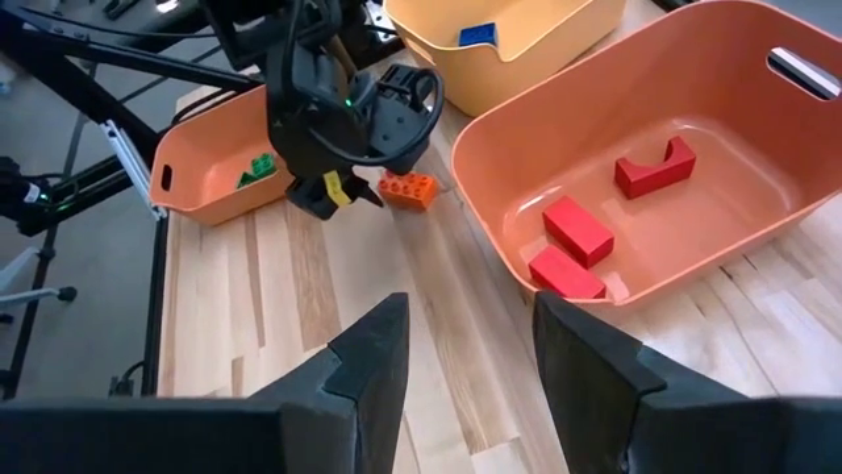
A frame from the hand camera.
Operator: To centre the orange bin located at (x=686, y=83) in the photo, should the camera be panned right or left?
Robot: Right.
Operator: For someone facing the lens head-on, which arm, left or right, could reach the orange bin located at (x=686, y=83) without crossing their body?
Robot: Left.
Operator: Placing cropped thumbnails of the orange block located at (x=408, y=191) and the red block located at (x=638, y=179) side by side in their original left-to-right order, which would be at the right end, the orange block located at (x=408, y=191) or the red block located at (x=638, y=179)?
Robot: The red block.
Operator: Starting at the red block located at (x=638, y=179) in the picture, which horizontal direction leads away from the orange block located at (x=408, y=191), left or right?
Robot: Right.
